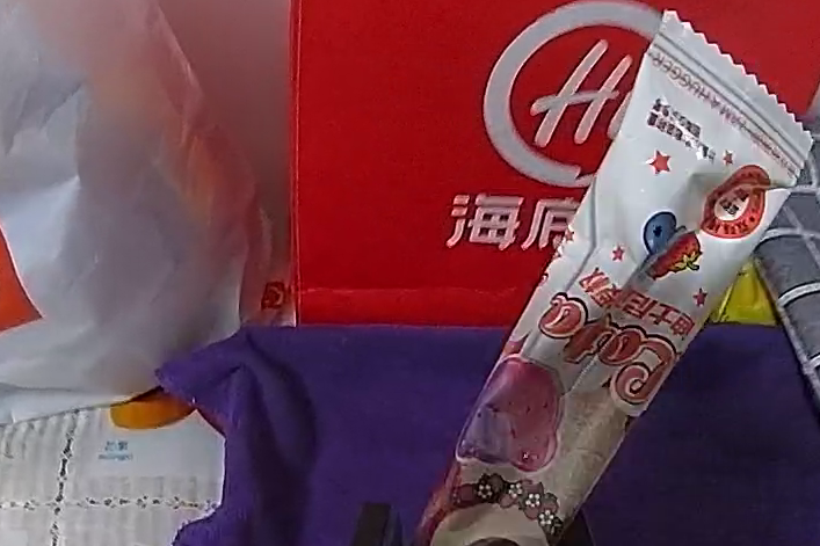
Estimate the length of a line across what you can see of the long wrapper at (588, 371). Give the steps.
Physical size: about 2.3 cm
Edge pixels: (510, 334), (648, 400)
Apparent size = sqrt((648 - 510)^2 + (400 - 334)^2) = 153 px
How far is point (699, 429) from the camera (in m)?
0.350
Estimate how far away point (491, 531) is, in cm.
10.5
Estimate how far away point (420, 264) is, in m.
0.314
